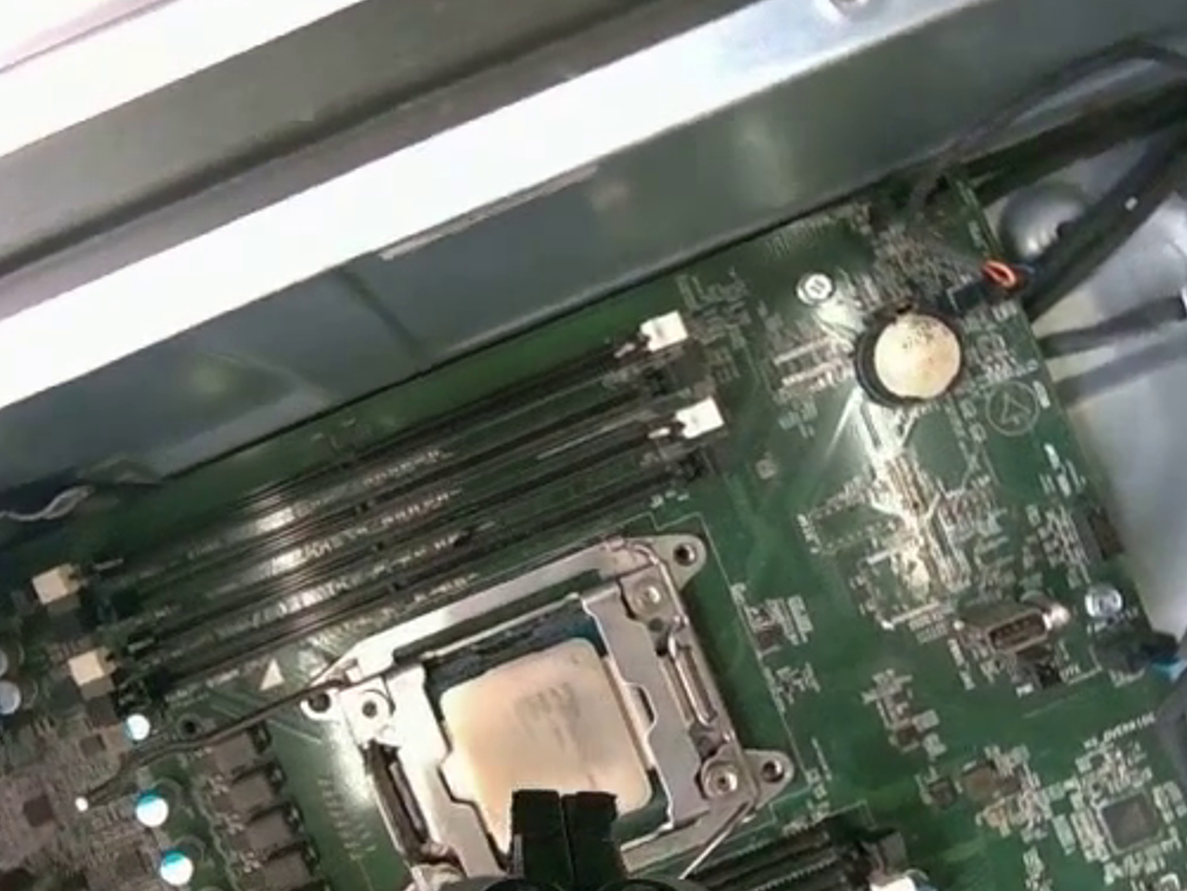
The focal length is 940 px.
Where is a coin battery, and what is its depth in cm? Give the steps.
Pixel: (910, 354)
Edge pixels: (851, 354), (963, 354)
Size in pixels = 963 - 851 = 112 px
Actual size ≈ 2.4 cm
Distance from the camera = focal length × actual size / size in pixels = 940 × 2.4 / 112 = 20.1 cm
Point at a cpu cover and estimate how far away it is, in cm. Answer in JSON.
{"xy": [669, 648], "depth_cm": 21.8}
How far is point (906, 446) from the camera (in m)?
0.222
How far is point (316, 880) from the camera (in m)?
0.224
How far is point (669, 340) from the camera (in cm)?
20.5
